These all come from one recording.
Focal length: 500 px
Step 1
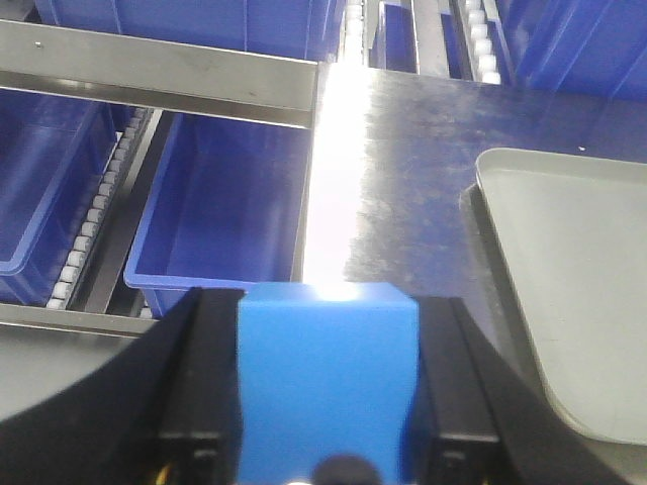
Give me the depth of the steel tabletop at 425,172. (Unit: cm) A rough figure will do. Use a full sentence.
In camera coordinates, the steel tabletop at 425,172 has a depth of 43 cm.
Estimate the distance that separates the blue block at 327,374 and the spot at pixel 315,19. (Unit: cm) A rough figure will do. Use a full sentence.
In the real scene, the blue block at 327,374 and the spot at pixel 315,19 are separated by 49 cm, point to point.
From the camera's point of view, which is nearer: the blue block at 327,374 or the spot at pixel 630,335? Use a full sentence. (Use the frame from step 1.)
Between the blue block at 327,374 and the spot at pixel 630,335, the one more in the foreground is the blue block at 327,374.
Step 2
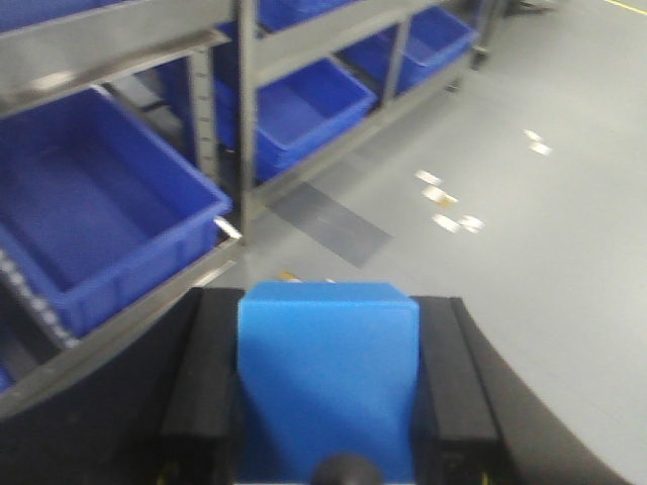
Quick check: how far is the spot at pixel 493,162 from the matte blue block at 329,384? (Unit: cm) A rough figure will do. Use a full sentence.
Taking depth into account, the spot at pixel 493,162 and the matte blue block at 329,384 are 187 cm apart.
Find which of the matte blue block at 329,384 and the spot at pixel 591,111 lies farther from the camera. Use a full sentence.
For the matte blue block at 329,384 versus the spot at pixel 591,111, the deeper object is the spot at pixel 591,111.
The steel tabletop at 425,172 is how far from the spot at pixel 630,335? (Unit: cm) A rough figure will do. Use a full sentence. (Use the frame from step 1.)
A string stretched from the spot at pixel 630,335 to the steel tabletop at 425,172 would measure 19 cm.
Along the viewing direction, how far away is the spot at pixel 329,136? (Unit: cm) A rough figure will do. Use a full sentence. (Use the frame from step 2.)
From the lens, the spot at pixel 329,136 is about 149 cm away.
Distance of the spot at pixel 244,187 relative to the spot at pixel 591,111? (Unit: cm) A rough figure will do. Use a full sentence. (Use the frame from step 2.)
Taking depth into account, the spot at pixel 591,111 and the spot at pixel 244,187 are 161 cm apart.
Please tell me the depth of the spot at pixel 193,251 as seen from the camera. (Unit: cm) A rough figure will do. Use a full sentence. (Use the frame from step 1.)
Judging by eye, the spot at pixel 193,251 is 104 cm from the camera.
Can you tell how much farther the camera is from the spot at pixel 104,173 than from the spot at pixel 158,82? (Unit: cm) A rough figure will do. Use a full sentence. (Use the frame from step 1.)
Relative to the camera, the spot at pixel 104,173 is deeper than the spot at pixel 158,82 by 55 cm.
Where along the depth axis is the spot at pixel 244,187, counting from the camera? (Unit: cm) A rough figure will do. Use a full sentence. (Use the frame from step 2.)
The z-distance from the camera to the spot at pixel 244,187 is 133 cm.
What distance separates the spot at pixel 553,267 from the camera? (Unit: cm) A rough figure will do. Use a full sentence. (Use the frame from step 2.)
In camera coordinates, the spot at pixel 553,267 has a depth of 149 cm.
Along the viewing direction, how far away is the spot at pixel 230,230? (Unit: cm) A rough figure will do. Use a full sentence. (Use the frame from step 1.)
The spot at pixel 230,230 has a depth from the camera of 109 cm.
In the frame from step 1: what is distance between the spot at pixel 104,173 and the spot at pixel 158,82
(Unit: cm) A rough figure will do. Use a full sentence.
The segment joining the spot at pixel 104,173 and the spot at pixel 158,82 has a length of 62 cm.
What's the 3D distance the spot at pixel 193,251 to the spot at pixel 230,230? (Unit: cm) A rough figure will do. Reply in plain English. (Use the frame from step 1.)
Straight-line distance, the spot at pixel 193,251 to the spot at pixel 230,230: 9 cm.
